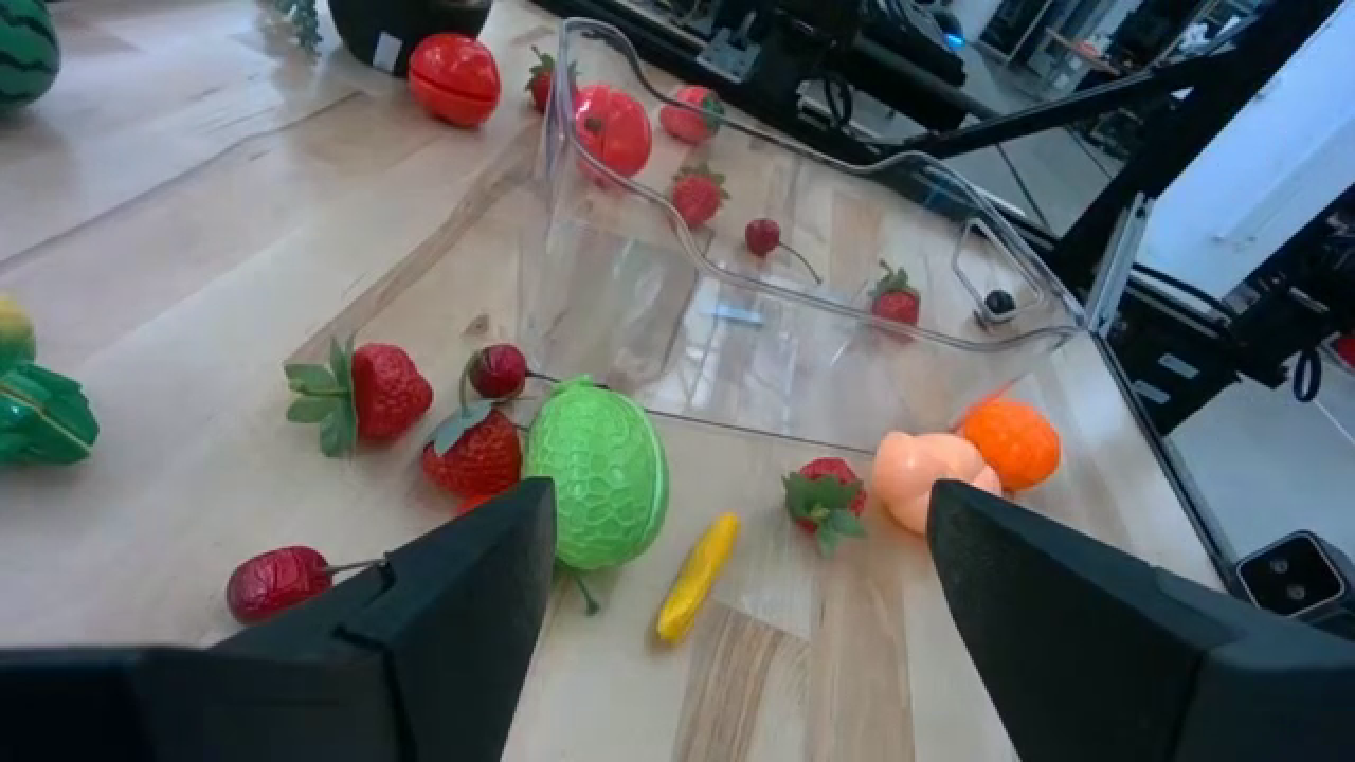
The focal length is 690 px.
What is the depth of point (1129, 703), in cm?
6.6
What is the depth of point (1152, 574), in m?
0.073
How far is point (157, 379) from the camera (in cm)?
19.9
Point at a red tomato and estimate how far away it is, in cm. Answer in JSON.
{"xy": [454, 73], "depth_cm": 35.2}
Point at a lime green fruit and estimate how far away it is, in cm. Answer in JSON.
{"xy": [595, 447], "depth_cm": 20.7}
